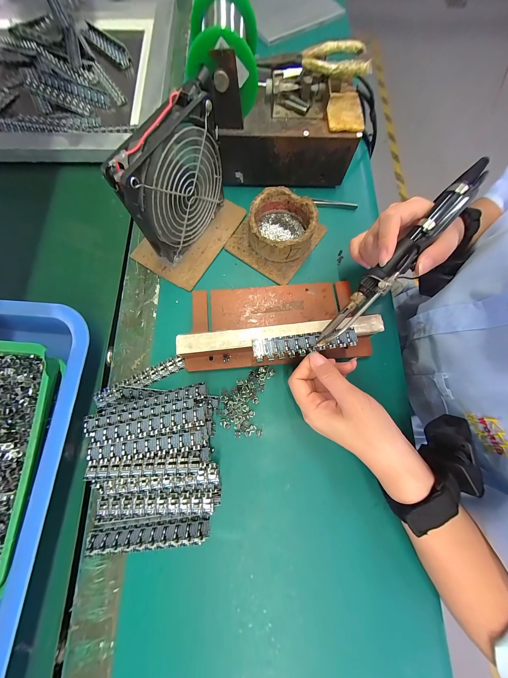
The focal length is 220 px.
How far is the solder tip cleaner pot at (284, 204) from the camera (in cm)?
28.4
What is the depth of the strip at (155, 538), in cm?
20.6
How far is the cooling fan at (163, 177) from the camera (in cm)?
24.2
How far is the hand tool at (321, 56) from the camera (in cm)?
24.7
